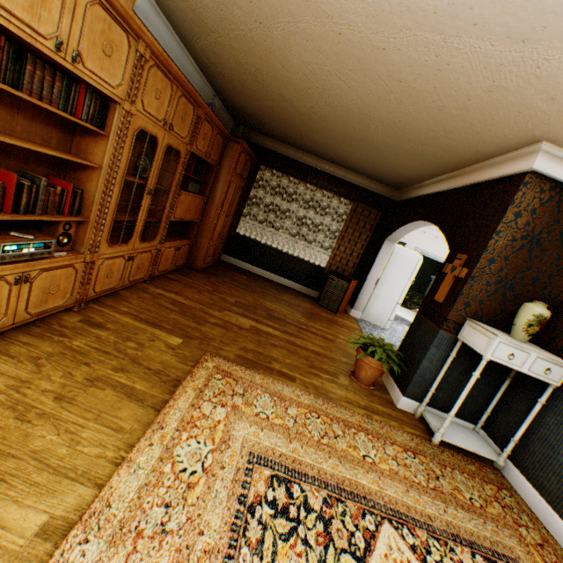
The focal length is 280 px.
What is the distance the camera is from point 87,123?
2.22m

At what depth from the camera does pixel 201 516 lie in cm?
149

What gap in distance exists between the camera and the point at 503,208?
3.05 metres

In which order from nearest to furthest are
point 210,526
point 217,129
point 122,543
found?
1. point 122,543
2. point 210,526
3. point 217,129

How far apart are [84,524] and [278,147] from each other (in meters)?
7.04

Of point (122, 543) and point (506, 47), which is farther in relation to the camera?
point (506, 47)

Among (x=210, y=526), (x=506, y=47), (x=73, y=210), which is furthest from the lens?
(x=73, y=210)

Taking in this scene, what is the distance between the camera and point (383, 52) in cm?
238

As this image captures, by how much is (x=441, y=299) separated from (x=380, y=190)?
415cm

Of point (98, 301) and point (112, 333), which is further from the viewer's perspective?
point (98, 301)

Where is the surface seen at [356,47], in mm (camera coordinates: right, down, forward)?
(654, -2038, 2447)

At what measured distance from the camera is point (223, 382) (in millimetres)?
2623

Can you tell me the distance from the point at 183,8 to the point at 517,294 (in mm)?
4724

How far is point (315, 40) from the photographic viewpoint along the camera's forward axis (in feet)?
8.45

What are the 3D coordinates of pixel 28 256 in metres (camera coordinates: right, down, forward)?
(-1.88, -0.19, 2.10)

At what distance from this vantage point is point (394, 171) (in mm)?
5371

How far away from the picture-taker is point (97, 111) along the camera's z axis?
2293 millimetres

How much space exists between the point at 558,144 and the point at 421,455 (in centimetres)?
323

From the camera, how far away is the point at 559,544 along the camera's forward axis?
91.0 inches

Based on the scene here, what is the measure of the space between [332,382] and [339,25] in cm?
354

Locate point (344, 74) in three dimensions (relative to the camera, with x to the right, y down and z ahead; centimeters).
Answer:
(65, -215, 292)

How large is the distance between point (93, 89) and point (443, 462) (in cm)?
448

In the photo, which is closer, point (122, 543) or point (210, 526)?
point (122, 543)
